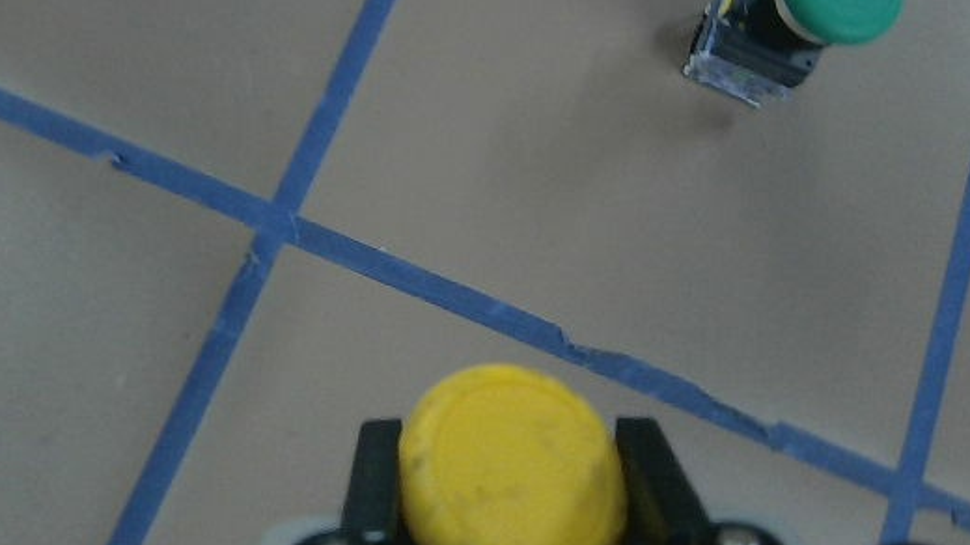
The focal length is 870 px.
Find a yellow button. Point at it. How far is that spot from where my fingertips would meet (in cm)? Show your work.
Where the fingertips would meet: at (507, 475), depth ≈ 16.0 cm
Yellow button: at (508, 461), depth ≈ 13.8 cm
Ahead = object depth − fingertip depth = 13.8 − 16.0 = -2.2 cm
Right of the fingertips ≈ -0.2 cm
Down from the fingertips ≈ -1.0 cm
Distance = √(ahead² + right² + down²) = √((-2.2)² + (-0.2)² + (-1.0)²) = 2.4 cm
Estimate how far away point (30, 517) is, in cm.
26.9
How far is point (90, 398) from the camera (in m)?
0.278
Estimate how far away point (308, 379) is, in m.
0.287
